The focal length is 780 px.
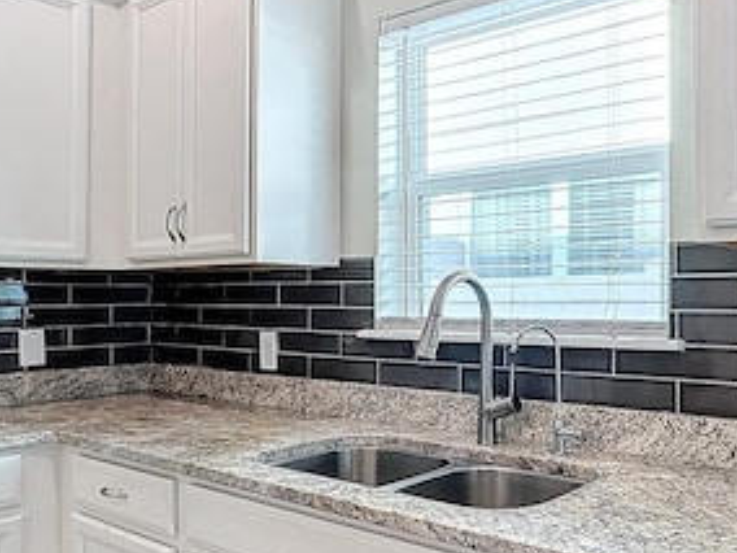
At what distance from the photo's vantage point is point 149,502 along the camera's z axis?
1.91 meters

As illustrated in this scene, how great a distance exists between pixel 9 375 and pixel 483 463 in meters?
1.79

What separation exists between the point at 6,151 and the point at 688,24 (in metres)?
1.99

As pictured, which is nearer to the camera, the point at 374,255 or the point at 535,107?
the point at 535,107

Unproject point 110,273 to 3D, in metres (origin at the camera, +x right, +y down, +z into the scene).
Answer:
(-0.93, -0.01, 3.06)

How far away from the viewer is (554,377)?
1.85 meters

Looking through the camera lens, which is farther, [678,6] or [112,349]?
[112,349]

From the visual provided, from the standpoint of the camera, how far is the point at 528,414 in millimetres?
1880

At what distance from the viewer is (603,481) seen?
57.3 inches

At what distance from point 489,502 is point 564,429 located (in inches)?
9.6

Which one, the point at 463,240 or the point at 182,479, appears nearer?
the point at 182,479

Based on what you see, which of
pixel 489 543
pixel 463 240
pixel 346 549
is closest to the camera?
pixel 489 543

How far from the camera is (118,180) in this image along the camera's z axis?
272cm

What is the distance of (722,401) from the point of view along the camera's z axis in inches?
61.1

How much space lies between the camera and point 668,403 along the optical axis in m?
1.63

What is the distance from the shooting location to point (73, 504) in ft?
7.20

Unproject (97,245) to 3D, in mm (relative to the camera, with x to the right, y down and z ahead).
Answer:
(-862, -98, 2697)

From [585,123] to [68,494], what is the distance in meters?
1.68

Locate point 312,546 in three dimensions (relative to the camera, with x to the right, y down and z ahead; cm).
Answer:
(-10, 51, 149)

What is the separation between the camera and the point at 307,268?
8.06 feet

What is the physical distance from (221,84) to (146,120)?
16.2 inches

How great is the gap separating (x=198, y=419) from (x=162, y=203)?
68 centimetres

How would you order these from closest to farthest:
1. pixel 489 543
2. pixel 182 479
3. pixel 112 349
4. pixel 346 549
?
pixel 489 543, pixel 346 549, pixel 182 479, pixel 112 349
